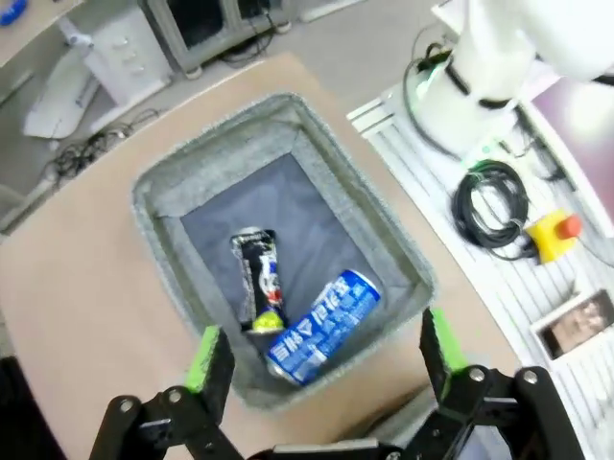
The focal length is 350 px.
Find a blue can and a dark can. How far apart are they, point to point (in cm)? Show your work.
Blue can: at (305, 345), depth ≈ 32.9 cm
Dark can: at (261, 316), depth ≈ 33.8 cm
Difference across the image ≈ 5.1 cm
Depth difference = 33.8 − 32.9 = 0.9 cm
Distance = √(difference across the image² + depth difference²) = √(5.1² + 0.9²) = 5.2 cm
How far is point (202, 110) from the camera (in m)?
0.455
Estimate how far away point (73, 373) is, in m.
0.363
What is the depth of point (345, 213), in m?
0.411
